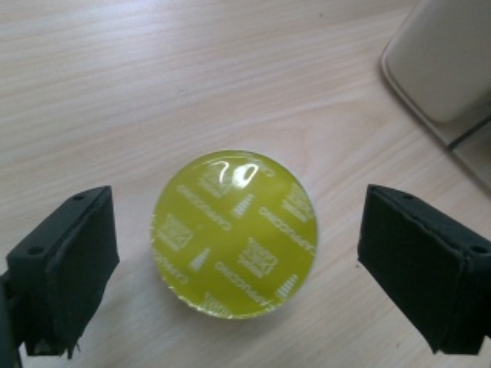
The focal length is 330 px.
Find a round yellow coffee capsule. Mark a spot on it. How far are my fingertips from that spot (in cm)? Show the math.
Where the fingertips would meet: at (234, 206), depth ≈ 11.4 cm
Round yellow coffee capsule: at (233, 223), depth ≈ 10.4 cm
Ahead = object depth - fingertip depth = 10.4 - 11.4 = -1.0 cm
Right of the fingertips ≈ -0.1 cm
Down from the fingertips ≈ 0.5 cm
Distance = √(ahead² + right² + down²) = √((-1.0)² + (-0.1)² + 0.5²) = 1.1 cm
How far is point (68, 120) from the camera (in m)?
0.159
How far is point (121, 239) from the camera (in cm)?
13.8
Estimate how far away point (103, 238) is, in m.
0.090
